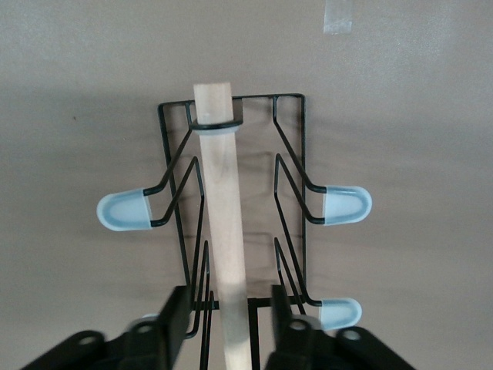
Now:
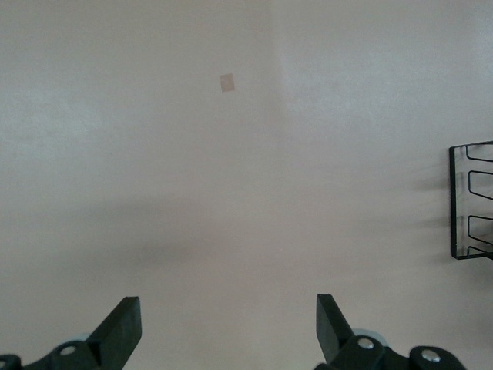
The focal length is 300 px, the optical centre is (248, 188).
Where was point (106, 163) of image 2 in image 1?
[64, 135]
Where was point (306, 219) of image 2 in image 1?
[401, 286]
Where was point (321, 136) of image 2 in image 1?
[480, 158]
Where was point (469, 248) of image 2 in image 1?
out of view
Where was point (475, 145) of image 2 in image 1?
out of view
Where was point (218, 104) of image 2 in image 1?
[309, 58]
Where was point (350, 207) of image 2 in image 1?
[478, 281]
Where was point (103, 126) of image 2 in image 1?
[61, 59]
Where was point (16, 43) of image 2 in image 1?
out of view
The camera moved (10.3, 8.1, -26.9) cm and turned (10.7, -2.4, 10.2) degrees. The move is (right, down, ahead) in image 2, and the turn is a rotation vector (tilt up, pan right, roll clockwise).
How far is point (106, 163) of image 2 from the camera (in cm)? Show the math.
In image 1: (64, 135)
Lens distortion: small
Without the rotation = (64, 135) rotated by (-10.7, 2.4, -10.2) degrees = (80, 223)
Disparity in y = 223 − 163 = 60 px
Pixels from centre = 223 − 188 = 35 px
Depth = (focal length × move down − pixels from centre × move ahead) / disparity = (300 × 8.1 − 35 × (-26.9)) / 60 = (2430 − (-941.5)) / 60 = 3371.5 / 60 = 56.2 cm
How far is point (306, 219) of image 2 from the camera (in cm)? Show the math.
In image 1: (401, 286)
Lens distortion: small
Without the rotation = (401, 286) rotated by (-10.7, 2.4, -10.2) degrees = (452, 322)
Disparity in x = 452 − 306 = 146 px
Pixels from centre = 452 − 248 = 204 px
Depth = (focal length × move right − pixels from centre × move ahead) / disparity = (300 × 10.3 − 204 × (-26.9)) / 146 = (3090 − (-5487.6)) / 146 = 8577.6 / 146 = 58.8 cm
